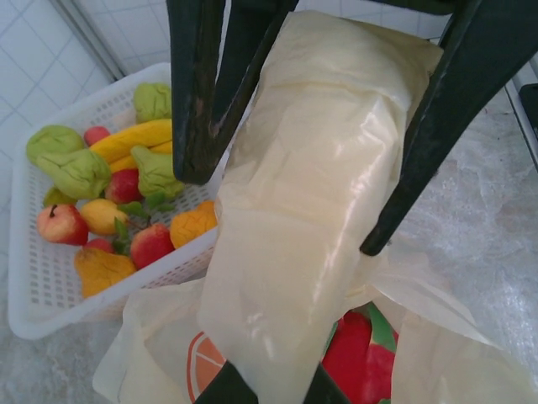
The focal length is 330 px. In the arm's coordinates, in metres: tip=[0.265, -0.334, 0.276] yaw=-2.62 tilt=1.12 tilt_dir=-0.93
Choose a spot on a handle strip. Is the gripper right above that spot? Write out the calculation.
Handle strip: at (311, 194)
Spot straight below the gripper: (272, 317)
Error right in the image ≈ 0.018 m
Error up in the image ≈ 0.011 m
Image right, in the arm's axes = (cos(yaw), sin(yaw)) = (cos(-2.62), sin(-2.62)) = (-0.867, -0.498)
Image up, in the arm's axes = (-sin(yaw), cos(yaw)) = (0.498, -0.867)
Move = error right * image right + error up * image up = 0.018 * (-0.867, -0.498) + 0.011 * (0.498, -0.867) = (-0.010, -0.019) m
New position = tip + move = (0.265, -0.334) + (-0.010, -0.019) = (0.255, -0.353) m
Length of the move = sqrt((-0.010)^2 + (-0.019)^2) = 0.021 m
Lined up (within 0.02 m)? 0.021 >= 0.02, so no
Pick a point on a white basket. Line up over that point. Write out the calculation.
White basket: at (34, 286)
Spot straight below the gripper: (272, 317)
Error right in the image ≈ -0.304 m
Error up in the image ≈ 0.103 m
Image right, in the arm's axes = (cos(yaw), sin(yaw)) = (cos(-2.62), sin(-2.62)) = (-0.867, -0.498)
Image up, in the arm's axes = (-sin(yaw), cos(yaw)) = (0.498, -0.867)
Move = error right * image right + error up * image up = -0.304 * (-0.867, -0.498) + 0.103 * (0.498, -0.867) = (0.315, 0.062) m
New position = tip + move = (0.265, -0.334) + (0.315, 0.062) = (0.580, -0.272) m
Length of the move = sqrt(0.315^2 + 0.062^2) = 0.321 m
Lined up already (within 0.02 m)? 0.321 >= 0.02, so no
